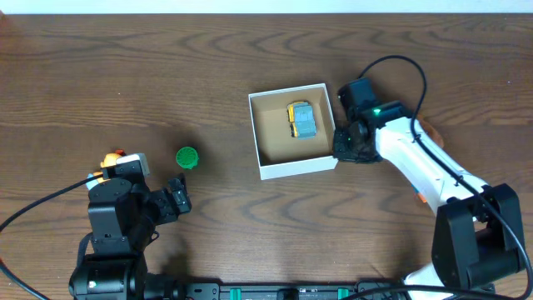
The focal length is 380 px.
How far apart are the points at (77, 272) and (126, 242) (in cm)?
6.6
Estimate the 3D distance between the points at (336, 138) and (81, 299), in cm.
53.7
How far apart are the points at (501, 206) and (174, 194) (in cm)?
47.3
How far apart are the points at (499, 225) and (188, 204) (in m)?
0.459
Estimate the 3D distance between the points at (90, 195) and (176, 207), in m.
0.173
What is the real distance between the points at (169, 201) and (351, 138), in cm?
36.1
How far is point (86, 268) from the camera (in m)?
0.480
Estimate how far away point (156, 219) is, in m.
0.612
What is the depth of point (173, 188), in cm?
64.3
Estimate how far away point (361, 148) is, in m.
0.717
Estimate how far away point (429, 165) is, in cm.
50.9
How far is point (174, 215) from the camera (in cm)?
63.6
